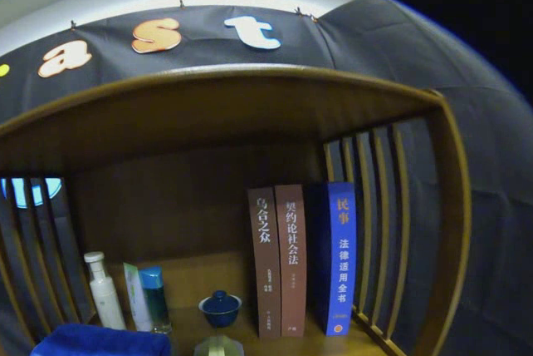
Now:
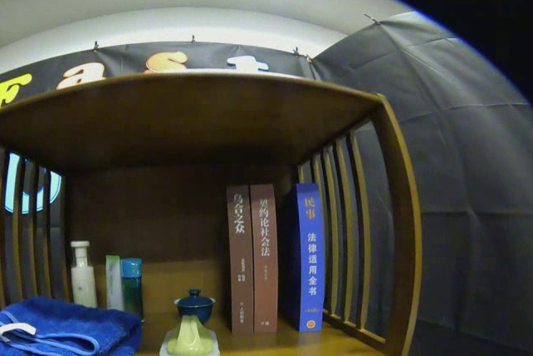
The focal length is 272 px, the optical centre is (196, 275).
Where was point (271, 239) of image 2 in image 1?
[300, 246]
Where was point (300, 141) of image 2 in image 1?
[330, 126]
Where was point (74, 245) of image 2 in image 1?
[88, 260]
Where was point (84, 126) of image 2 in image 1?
[67, 140]
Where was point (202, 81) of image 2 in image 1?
[210, 82]
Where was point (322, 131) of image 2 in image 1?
[358, 121]
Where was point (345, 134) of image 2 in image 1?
[387, 126]
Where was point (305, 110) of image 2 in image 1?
[341, 102]
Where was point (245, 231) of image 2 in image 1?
[271, 240]
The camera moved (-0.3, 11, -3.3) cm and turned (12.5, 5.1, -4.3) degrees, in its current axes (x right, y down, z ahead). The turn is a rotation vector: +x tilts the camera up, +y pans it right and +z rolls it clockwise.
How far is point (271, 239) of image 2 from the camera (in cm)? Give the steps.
Same point in image 1: (300, 246)
Lens distortion: too large to triangulate
Estimated depth ≈ 41.3 cm
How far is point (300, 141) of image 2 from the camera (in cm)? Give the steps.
Same point in image 1: (330, 126)
Lens distortion: too large to triangulate
Estimated depth ≈ 40.3 cm
